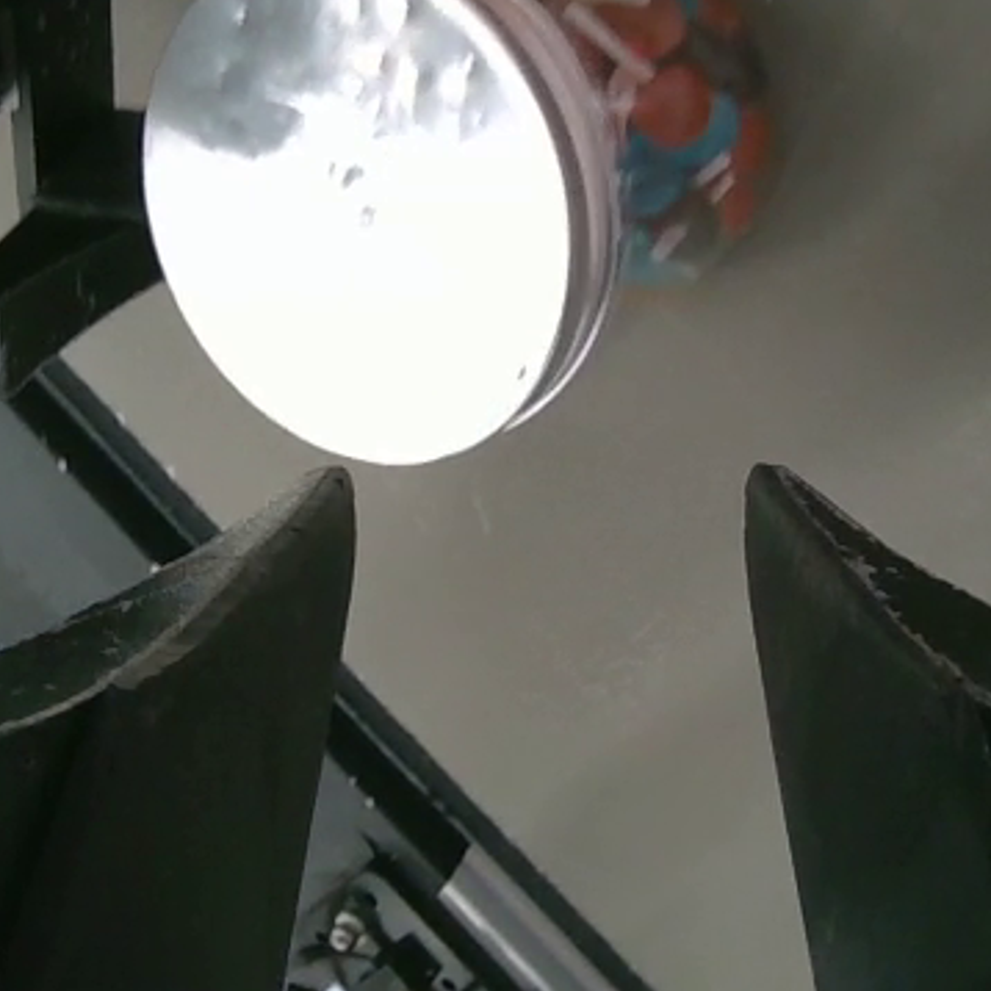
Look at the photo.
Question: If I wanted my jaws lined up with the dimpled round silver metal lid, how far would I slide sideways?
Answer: 1.2 in left.

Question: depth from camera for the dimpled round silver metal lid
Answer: Approx. 6.7 in.

